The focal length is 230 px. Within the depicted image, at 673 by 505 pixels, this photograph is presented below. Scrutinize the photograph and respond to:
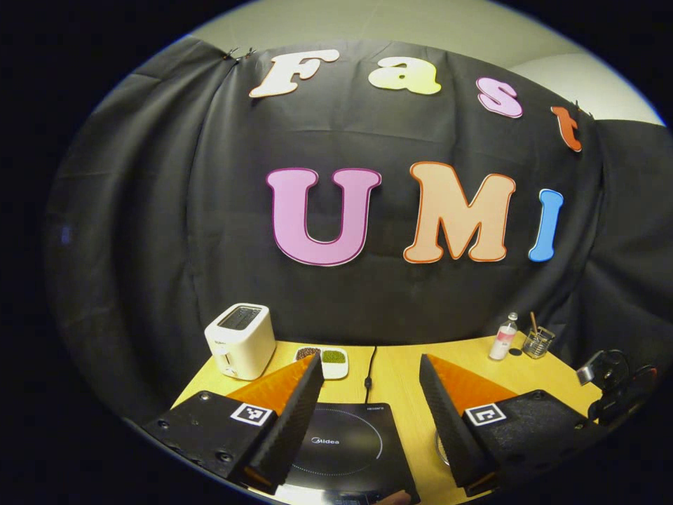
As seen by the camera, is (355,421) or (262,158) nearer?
(355,421)

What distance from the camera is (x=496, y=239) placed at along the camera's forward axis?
1.834ft

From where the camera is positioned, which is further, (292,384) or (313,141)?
(313,141)

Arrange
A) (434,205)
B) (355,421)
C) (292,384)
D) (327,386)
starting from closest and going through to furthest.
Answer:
(292,384)
(355,421)
(327,386)
(434,205)

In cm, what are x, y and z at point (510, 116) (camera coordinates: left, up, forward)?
(-57.4, 55.9, 46.2)

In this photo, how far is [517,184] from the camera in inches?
20.38

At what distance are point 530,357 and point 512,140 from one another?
0.868 m

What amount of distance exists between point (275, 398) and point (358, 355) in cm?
60.0

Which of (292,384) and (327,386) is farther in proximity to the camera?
(327,386)

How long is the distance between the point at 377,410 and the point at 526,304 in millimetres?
738

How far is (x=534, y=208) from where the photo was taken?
53.5 centimetres

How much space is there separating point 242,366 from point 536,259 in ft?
3.293

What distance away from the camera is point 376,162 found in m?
0.550

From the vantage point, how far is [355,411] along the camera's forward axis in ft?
1.126

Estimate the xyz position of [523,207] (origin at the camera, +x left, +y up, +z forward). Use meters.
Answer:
(-0.608, 0.176, 0.537)

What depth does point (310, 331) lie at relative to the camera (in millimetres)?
671

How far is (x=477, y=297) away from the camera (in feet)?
2.030

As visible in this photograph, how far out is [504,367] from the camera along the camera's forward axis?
46.5 cm

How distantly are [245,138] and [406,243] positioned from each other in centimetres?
61.2

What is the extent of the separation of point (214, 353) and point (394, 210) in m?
0.620

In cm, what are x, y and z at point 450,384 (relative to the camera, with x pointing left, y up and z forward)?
(-5.8, -8.2, 8.9)

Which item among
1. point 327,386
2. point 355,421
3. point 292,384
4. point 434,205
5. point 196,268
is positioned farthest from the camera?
point 196,268

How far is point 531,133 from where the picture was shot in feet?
1.530
